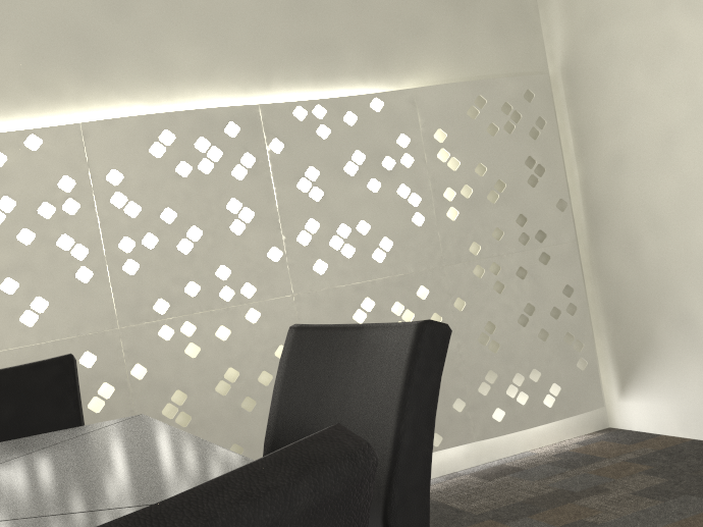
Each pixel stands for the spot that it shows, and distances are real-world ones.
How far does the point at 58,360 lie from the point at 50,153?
4.21 feet

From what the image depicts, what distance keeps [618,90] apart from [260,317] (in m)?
1.52

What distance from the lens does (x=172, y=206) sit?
2897 mm

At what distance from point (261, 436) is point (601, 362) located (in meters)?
1.46

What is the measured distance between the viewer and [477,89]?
3.38m

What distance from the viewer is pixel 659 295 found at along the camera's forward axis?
10.7 ft

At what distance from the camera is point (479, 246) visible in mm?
3445

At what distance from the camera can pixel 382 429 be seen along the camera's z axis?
0.98 meters

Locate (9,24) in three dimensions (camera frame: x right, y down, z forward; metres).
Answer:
(-1.07, -0.74, 2.80)

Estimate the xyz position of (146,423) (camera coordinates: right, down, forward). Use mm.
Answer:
(-293, 228, 1269)

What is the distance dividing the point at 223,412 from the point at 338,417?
6.07 ft

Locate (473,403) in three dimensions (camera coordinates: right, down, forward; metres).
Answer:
(0.44, 0.51, 3.30)

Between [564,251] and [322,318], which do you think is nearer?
[322,318]

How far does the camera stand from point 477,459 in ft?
11.1

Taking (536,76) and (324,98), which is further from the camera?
(536,76)

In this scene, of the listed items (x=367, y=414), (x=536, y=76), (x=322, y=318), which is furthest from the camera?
(x=536, y=76)

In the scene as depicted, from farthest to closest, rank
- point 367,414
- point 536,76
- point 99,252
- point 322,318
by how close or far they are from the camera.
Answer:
1. point 536,76
2. point 322,318
3. point 99,252
4. point 367,414

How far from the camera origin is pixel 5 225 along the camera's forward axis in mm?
2687

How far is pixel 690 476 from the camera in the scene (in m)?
2.79

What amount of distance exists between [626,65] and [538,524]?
5.40ft

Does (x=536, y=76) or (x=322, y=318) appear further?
(x=536, y=76)

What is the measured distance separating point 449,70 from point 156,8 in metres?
1.11

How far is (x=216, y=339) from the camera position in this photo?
2.94 metres
